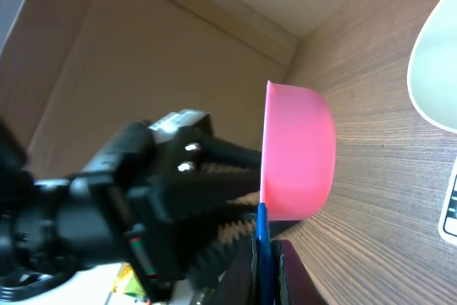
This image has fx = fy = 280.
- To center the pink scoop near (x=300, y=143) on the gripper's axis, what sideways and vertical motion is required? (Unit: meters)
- Right 0.013 meters, up 0.028 meters.
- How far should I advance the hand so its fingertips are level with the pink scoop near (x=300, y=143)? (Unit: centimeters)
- Approx. 3.1 centimeters.
